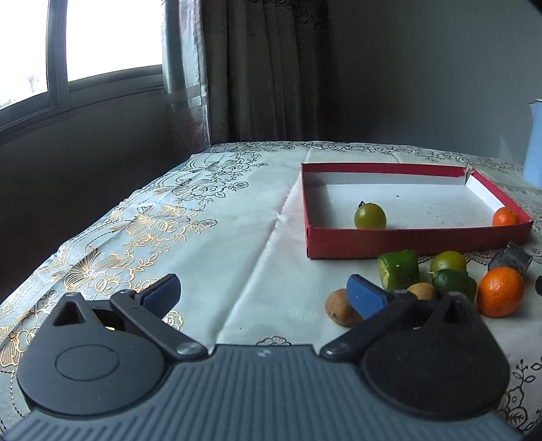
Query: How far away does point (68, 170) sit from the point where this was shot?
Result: approx. 22.8 in
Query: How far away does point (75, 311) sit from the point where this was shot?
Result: approx. 2.9 in
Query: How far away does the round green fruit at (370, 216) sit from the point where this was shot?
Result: approx. 9.4 in
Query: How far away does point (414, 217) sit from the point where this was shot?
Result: approx. 11.0 in
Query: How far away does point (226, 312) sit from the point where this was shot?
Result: approx. 7.2 in
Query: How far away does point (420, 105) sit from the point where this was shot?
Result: approx. 38.2 in
